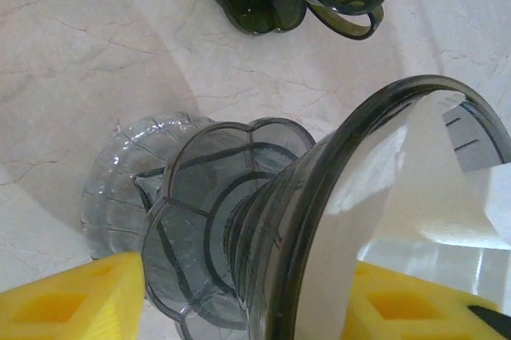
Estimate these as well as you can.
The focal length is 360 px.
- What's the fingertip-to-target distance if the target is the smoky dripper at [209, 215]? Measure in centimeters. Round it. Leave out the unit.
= 4
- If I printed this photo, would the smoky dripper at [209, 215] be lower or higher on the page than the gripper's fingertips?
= higher
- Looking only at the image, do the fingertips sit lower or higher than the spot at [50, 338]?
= higher
